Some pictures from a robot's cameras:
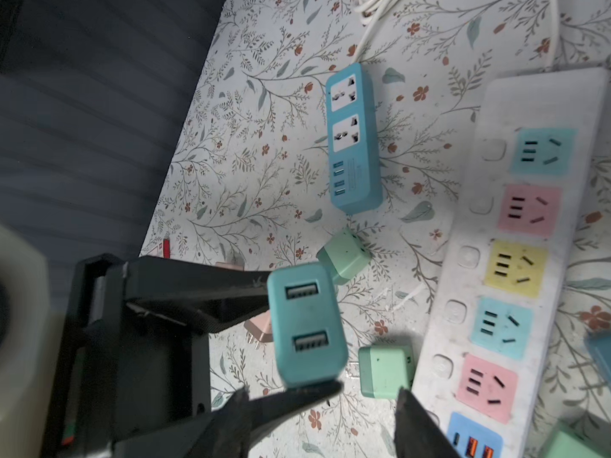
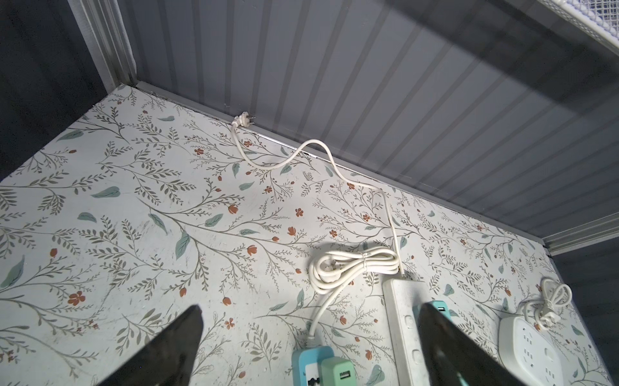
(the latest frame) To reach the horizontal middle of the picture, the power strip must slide left.
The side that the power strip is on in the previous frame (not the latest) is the right.
